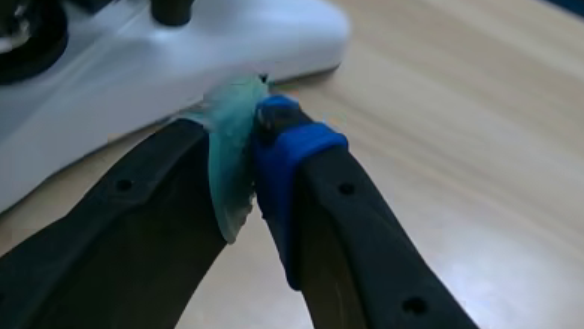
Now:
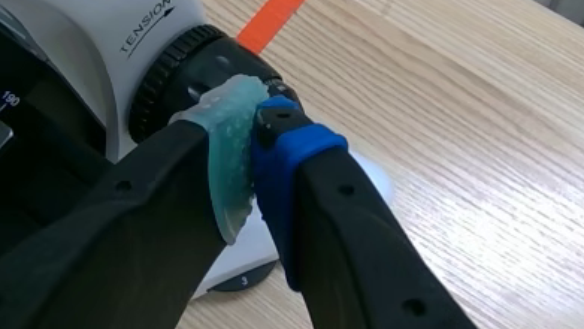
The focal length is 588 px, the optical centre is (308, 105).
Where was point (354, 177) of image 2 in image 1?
on the gripper
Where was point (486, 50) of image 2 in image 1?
out of view
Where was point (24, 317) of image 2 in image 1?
on the gripper
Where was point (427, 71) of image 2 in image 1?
out of view
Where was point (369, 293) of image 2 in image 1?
on the gripper
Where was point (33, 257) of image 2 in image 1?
on the gripper
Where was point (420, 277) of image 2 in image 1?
on the gripper
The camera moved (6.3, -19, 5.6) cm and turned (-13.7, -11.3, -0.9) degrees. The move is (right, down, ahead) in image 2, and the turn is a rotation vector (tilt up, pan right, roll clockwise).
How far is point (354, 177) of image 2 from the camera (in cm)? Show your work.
Match in image 1: it moves with the camera, so can't triangulate
Estimated depth ≈ 9.7 cm
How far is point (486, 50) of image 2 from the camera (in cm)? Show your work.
Match in image 1: out of view, so can't triangulate
Estimated depth ≈ 38.9 cm
